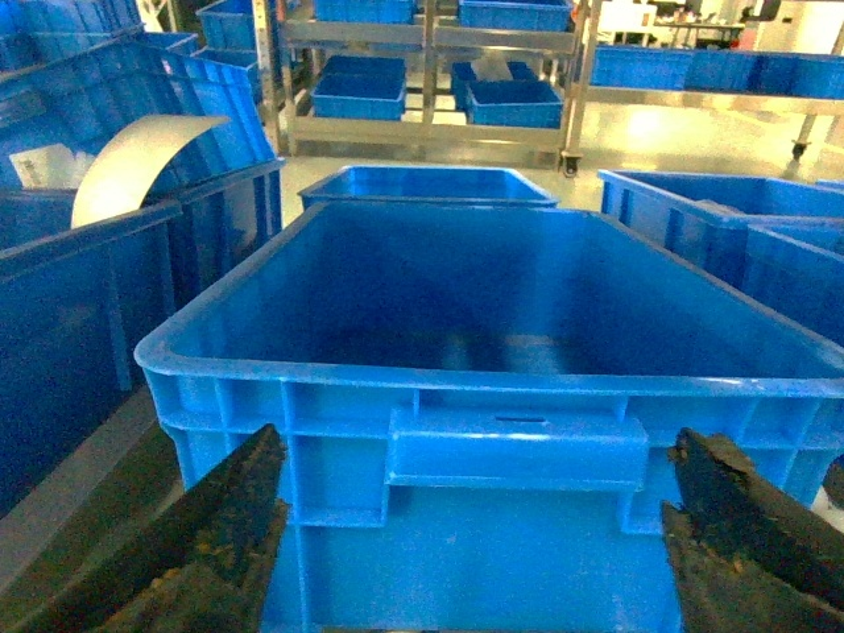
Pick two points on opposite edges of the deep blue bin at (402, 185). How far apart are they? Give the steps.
Real span: about 33.6 cm
Edge pixels: (310, 186), (536, 185)
Span in pixels = sqrt((536 - 310)^2 + (186 - 185)^2) = 226 px
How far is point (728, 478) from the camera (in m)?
0.083
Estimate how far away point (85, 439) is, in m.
0.391
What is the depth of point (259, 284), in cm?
34.6
